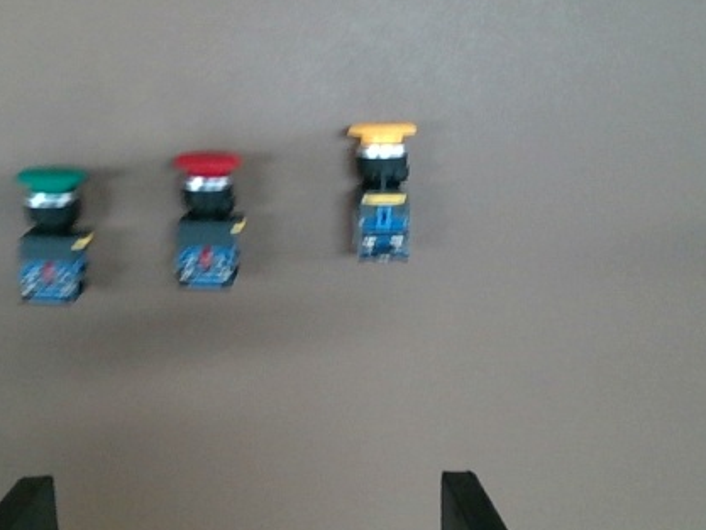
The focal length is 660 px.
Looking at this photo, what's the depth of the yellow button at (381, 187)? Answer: ~383 mm.
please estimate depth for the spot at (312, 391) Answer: ~435 mm.
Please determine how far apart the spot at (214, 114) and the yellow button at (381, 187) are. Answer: ~110 mm.
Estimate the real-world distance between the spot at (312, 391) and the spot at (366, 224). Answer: ~124 mm.
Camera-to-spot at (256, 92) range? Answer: ~387 mm.
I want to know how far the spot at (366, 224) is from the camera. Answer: ~384 mm.
